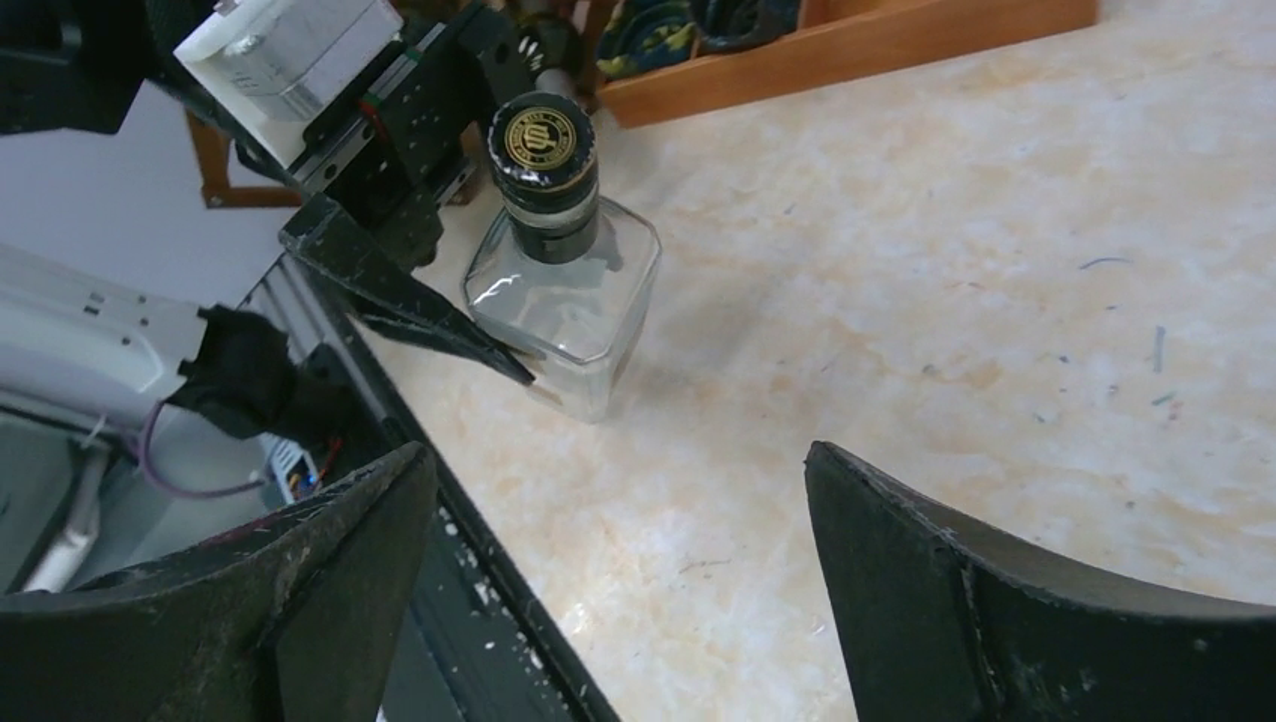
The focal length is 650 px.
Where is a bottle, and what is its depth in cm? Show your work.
Location: (560, 274)
Edge pixels: (482, 243), (654, 271)
Span in pixels = sqrt((654 - 482)**2 + (271 - 243)**2) = 174 px
Real span ~ 6.9 cm
Distance = focal length * real span / span in pixels = 650 * 6.9 / 174 = 25.8 cm
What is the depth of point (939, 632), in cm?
8.5
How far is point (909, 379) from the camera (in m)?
0.366
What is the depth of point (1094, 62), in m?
0.386
